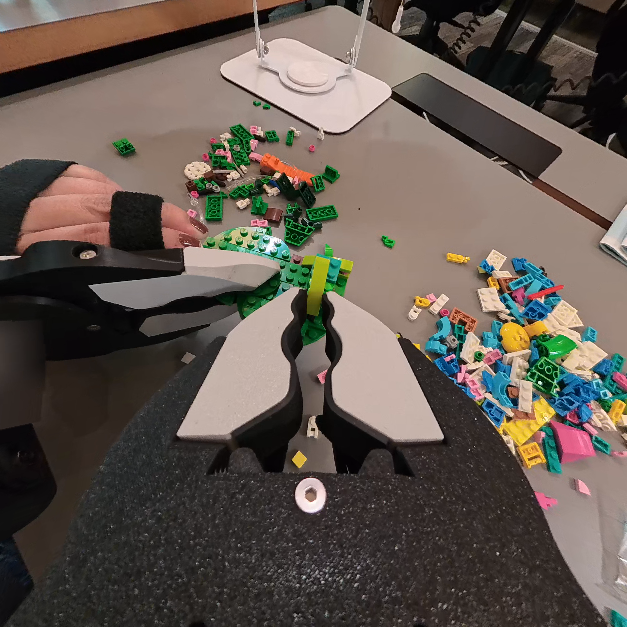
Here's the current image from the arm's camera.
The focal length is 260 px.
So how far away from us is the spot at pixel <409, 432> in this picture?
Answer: approximately 0.06 meters
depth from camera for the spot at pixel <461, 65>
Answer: approximately 1.74 meters
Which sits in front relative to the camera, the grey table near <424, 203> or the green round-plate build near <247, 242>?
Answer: the green round-plate build
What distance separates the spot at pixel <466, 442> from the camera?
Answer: approximately 0.06 meters
